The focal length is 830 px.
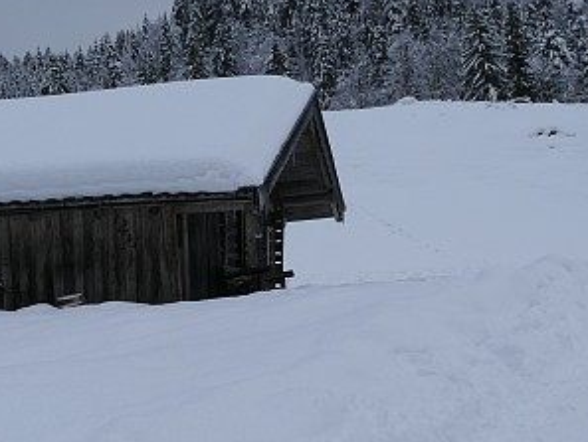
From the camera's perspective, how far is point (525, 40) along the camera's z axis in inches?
2600

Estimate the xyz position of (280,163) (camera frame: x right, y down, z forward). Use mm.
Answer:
(-213, -871, 12718)

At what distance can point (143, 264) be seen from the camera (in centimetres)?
1300

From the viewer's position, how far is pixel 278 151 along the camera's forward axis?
1266 centimetres

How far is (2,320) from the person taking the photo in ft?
37.7

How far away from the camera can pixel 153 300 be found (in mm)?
12994

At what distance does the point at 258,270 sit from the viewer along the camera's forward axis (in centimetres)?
1491

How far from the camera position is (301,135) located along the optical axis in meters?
14.8

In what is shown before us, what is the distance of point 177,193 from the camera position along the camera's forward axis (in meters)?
11.8

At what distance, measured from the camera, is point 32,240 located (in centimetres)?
1326

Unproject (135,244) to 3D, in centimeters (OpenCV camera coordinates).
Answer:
(-246, 37, 1305)
